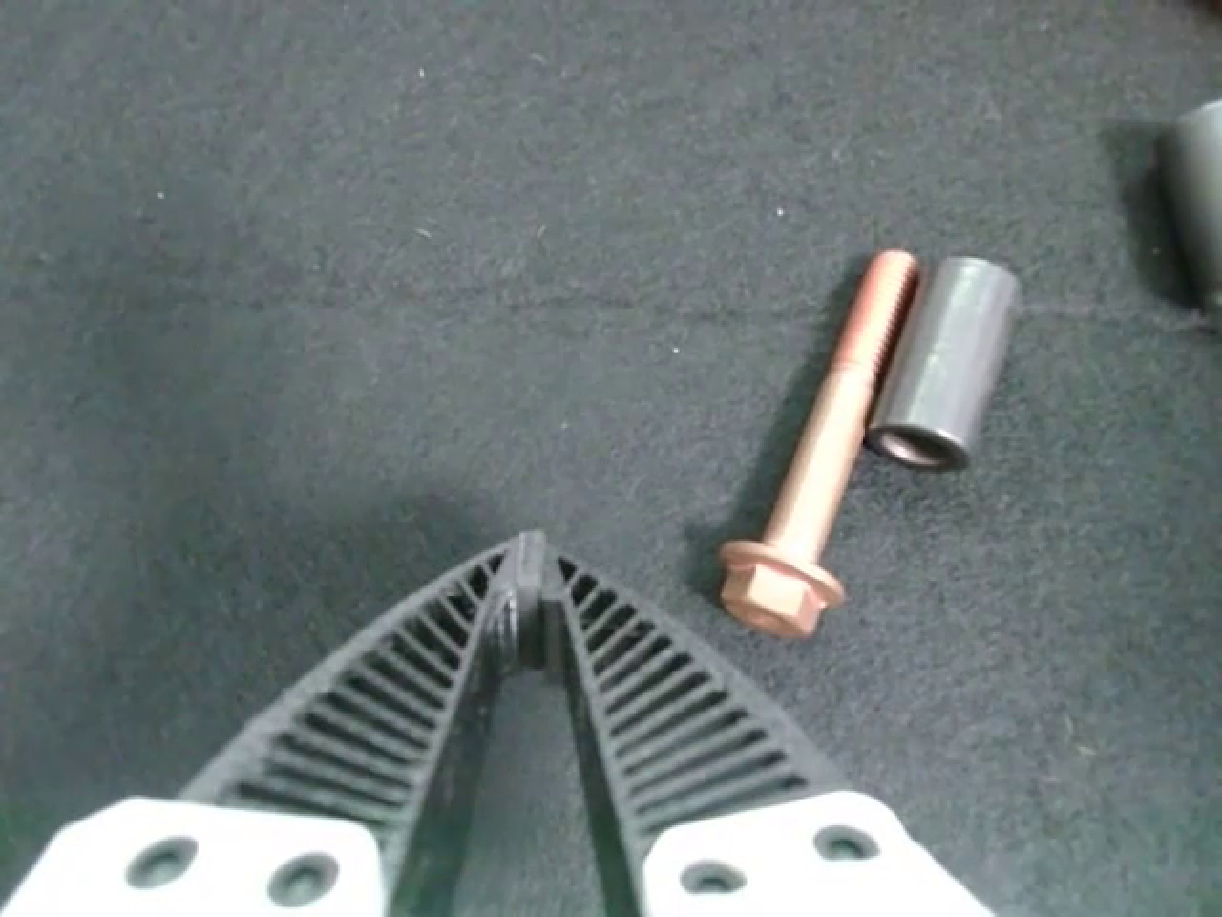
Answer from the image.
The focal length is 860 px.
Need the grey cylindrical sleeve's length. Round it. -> about 4 centimeters
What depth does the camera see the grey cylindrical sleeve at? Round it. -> about 14 centimeters
